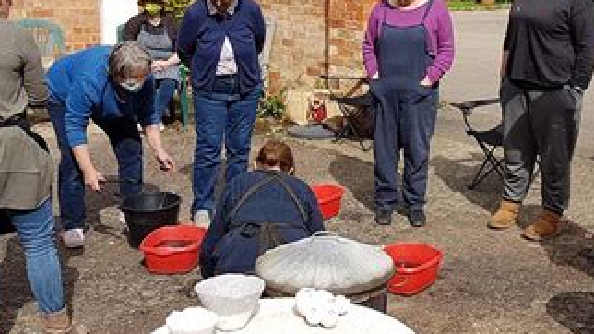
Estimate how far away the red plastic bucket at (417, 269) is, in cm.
459.4
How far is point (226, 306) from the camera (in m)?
2.311
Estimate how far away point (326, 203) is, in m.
5.754
